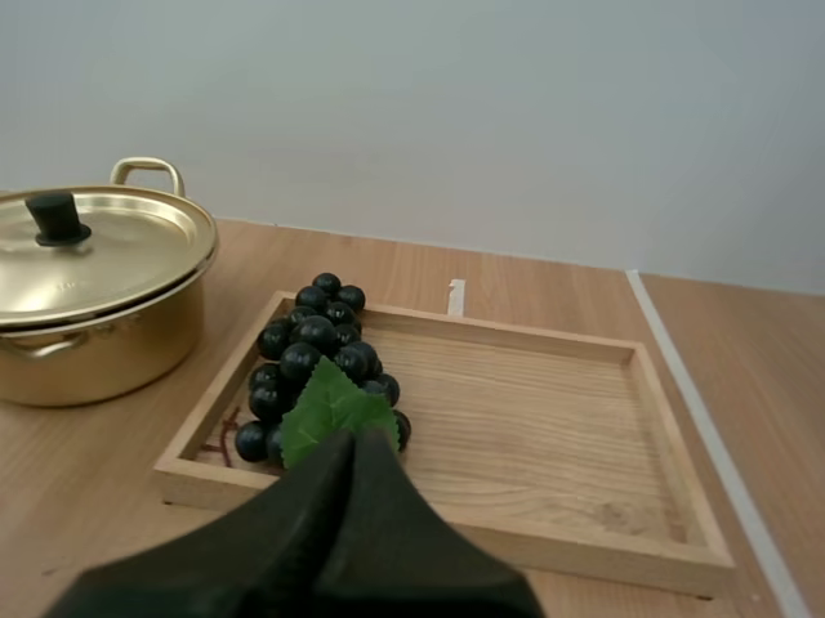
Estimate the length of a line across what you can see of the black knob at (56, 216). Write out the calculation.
True size ≈ 3.1 cm
Edge pixels: (49, 192), (66, 245)
Size in pixels = sqrt((66 - 49)^2 + (245 - 192)^2) = 56 px
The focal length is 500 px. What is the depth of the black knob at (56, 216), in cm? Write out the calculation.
Distance from the camera = focal length * true size / size in pixels = 500 * 3.1 / 56 = 27.7 cm
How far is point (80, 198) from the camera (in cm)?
34.7
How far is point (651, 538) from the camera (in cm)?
23.8
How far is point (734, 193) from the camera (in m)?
0.428
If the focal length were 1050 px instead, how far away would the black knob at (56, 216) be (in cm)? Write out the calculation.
Distance from the camera = focal length * true size / size in pixels = 1050 * 3.1 / 56 = 58.1 cm
